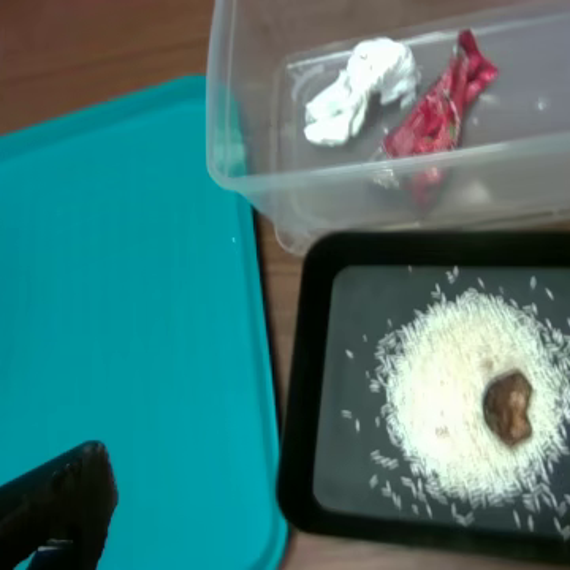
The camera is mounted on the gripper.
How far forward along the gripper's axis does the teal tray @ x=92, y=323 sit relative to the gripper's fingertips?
Still 0.286 m.

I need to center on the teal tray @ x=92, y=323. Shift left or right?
Going by the photo, left.

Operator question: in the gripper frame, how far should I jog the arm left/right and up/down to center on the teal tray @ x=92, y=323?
You'd move 0.213 m left and 0.128 m down.

